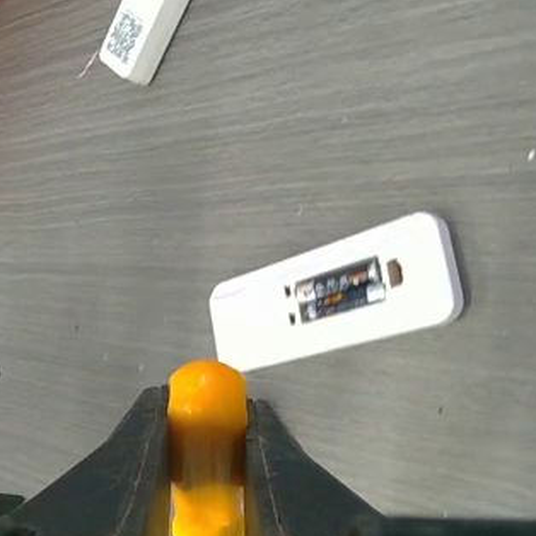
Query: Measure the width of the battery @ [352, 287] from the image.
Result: 2.0 cm
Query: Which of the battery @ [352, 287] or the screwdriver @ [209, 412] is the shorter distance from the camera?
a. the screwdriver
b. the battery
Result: a. the screwdriver
